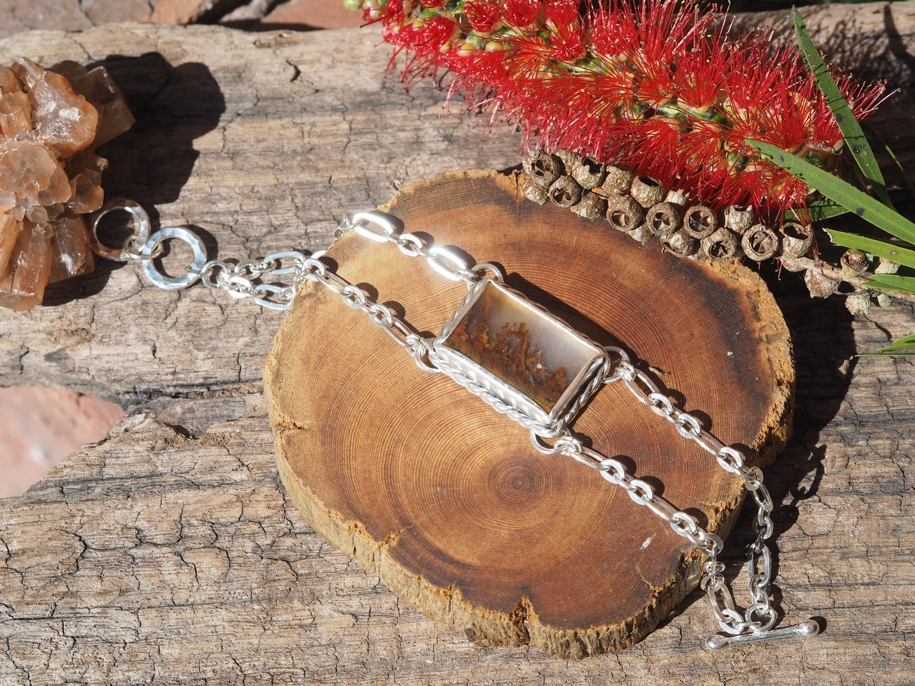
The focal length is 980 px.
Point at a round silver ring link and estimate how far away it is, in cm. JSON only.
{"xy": [191, 269], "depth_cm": 27.0}
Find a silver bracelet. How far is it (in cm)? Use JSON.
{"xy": [503, 380], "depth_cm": 22.6}
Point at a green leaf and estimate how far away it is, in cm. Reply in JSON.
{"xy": [840, 112], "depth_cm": 22.6}
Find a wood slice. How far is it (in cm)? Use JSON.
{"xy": [484, 464], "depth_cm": 22.4}
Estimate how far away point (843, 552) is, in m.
0.237
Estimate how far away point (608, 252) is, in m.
0.234
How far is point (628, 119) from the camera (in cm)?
24.6
